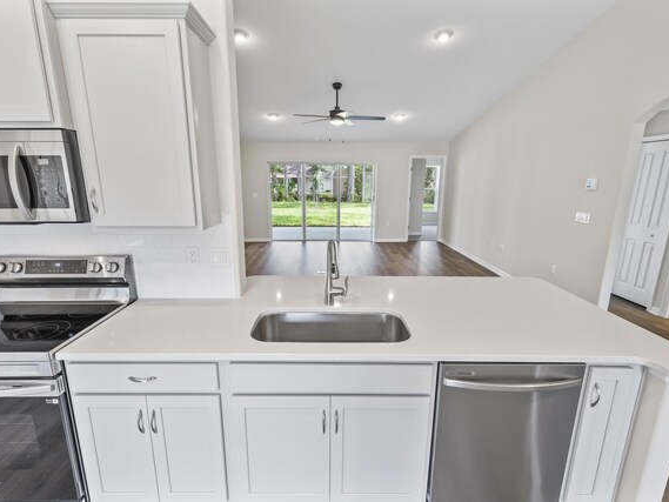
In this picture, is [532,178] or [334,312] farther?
[532,178]

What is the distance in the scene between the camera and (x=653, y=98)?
2.78 metres

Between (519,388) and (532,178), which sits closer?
(519,388)

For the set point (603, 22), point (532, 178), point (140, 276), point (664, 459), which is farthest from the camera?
point (532, 178)

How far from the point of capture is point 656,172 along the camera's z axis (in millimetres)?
3699

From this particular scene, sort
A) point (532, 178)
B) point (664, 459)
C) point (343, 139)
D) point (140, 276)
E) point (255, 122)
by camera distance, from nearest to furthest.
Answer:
point (664, 459), point (140, 276), point (532, 178), point (255, 122), point (343, 139)

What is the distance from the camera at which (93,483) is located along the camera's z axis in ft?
4.48

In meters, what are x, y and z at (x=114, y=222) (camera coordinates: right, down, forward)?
(-0.97, -0.12, 1.40)

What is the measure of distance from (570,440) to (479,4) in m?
3.66

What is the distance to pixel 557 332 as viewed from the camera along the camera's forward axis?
1.40m

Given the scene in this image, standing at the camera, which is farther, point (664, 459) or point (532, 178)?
point (532, 178)

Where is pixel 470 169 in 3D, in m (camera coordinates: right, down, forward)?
(2.71, -1.61, 6.33)

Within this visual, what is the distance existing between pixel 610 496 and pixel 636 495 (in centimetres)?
14

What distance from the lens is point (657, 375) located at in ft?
3.93

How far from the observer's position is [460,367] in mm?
1231

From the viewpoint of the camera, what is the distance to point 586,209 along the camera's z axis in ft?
11.6

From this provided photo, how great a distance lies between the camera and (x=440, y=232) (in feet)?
26.5

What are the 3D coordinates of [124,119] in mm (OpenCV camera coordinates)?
(-868, -543, 1307)

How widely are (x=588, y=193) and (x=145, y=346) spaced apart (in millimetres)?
4310

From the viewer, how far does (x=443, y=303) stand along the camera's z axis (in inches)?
66.8

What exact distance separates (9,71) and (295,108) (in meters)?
4.61

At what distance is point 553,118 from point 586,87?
0.51 meters

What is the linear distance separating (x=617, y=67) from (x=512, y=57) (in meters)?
1.24
